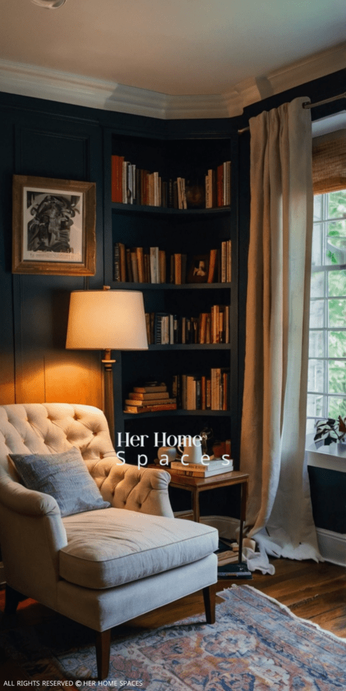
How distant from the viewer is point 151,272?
4.04 metres

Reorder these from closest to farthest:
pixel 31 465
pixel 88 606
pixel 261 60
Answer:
pixel 88 606 → pixel 31 465 → pixel 261 60

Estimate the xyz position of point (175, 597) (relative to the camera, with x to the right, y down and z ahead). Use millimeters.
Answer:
(10, 1052, 2641)

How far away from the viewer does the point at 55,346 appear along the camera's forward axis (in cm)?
371

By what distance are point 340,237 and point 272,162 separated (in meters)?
0.60

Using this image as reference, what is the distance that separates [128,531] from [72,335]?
122 centimetres

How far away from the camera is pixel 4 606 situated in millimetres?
3051

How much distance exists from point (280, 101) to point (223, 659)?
2967 millimetres

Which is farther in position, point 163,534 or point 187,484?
point 187,484

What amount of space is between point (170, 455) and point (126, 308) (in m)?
0.95

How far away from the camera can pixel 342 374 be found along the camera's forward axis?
3746mm

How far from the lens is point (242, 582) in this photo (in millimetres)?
3314

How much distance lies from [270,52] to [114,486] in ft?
7.89

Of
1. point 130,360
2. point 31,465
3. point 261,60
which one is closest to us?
point 31,465

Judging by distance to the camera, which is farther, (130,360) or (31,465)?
(130,360)

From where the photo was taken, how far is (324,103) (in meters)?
3.40

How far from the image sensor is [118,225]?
4.09 metres

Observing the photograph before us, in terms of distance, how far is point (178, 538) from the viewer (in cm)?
263

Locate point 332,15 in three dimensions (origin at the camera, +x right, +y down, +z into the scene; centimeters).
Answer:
(74, -154, 294)

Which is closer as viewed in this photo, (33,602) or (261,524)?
(33,602)

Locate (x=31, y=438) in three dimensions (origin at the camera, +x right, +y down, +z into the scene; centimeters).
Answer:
(-71, 46, 316)

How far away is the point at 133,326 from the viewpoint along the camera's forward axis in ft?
11.2

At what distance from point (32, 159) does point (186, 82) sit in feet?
3.33
